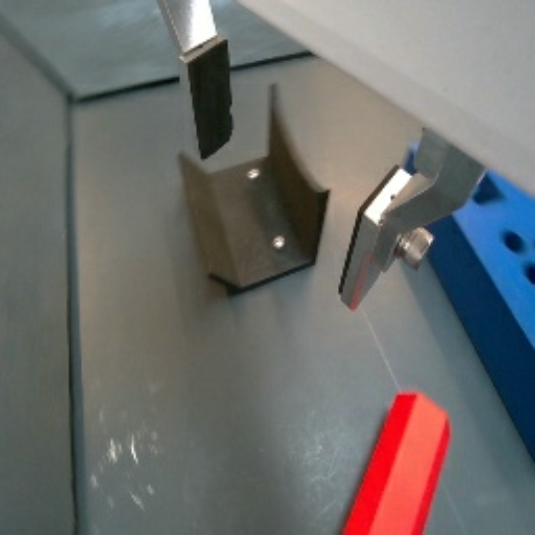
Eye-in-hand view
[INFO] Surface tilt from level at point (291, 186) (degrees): 90°
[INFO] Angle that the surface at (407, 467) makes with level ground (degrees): 1°
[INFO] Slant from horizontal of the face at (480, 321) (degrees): 90°
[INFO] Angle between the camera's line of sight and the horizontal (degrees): 54°
